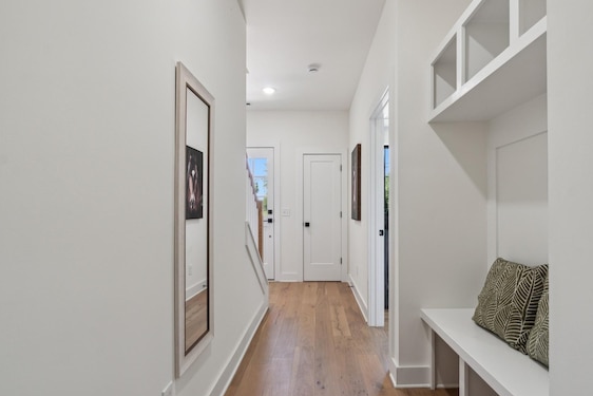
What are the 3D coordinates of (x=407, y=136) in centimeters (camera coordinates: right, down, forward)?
(68, -37, 202)

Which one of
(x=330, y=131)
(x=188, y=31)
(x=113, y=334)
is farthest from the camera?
(x=330, y=131)

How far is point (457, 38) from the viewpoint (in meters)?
1.64

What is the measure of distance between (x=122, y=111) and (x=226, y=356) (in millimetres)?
1586

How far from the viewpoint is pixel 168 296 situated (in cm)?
128

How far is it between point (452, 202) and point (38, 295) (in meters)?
1.97

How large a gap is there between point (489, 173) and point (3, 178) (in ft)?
7.11

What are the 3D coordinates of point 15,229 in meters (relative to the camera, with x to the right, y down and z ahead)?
(-0.53, 0.06, 0.65)

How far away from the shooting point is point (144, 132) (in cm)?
111

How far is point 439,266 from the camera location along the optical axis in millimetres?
1988

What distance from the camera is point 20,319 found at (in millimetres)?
649

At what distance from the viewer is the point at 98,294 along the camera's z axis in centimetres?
87

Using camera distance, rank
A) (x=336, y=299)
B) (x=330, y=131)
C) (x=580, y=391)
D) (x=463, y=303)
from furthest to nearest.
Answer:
(x=330, y=131)
(x=336, y=299)
(x=463, y=303)
(x=580, y=391)

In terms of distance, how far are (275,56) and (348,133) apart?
1962mm

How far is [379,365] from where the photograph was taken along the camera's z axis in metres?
2.24

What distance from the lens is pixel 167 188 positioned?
50.3 inches

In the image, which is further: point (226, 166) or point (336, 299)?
point (336, 299)

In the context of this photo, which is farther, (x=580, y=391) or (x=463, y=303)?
(x=463, y=303)

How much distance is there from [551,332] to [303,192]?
428cm

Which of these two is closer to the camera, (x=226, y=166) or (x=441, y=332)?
(x=441, y=332)

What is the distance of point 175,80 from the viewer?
4.48 feet

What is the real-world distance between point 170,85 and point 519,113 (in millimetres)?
1662

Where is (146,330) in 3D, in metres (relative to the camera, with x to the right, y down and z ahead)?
(-0.49, 0.43, 1.10)
